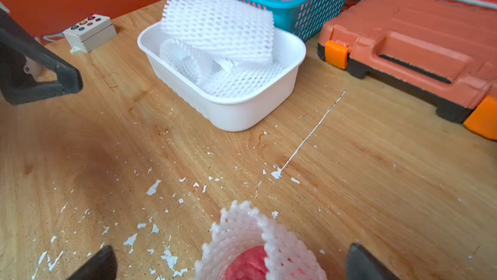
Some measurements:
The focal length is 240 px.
(1) Should a person facing the camera turn left to look at the orange tool case near (469, 57)?
Solution: Yes
(2) If this photo were rotated 360 degrees, which side would the orange tool case near (469, 57) be on, right or left?
Solution: Right
